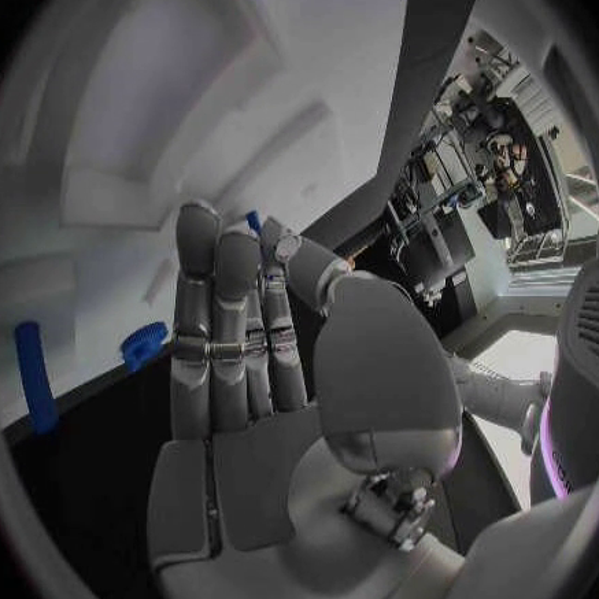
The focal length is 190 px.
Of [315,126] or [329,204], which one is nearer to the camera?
[315,126]

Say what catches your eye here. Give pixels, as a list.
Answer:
- upright blue peg (34,374)

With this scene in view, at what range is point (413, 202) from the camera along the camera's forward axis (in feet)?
4.97

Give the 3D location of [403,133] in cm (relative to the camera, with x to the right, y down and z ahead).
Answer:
(11.3, -14.8, 15.2)

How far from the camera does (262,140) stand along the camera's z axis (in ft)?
0.27

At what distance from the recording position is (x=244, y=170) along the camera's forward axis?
0.301 ft

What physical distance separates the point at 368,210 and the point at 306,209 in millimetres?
279

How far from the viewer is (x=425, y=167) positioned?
36.56 inches

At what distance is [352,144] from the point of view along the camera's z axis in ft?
0.42

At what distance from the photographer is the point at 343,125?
0.337 feet

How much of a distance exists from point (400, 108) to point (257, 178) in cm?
13.5

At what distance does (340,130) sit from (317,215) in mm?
128

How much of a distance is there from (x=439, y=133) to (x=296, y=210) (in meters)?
1.31

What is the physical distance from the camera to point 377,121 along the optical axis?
114mm

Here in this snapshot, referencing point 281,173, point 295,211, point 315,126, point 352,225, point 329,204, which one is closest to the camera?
point 315,126

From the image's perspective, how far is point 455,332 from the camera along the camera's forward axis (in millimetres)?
2677

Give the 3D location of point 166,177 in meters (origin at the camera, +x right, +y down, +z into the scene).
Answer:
(-0.059, -0.043, 0.062)

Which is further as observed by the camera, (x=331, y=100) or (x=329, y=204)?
(x=329, y=204)
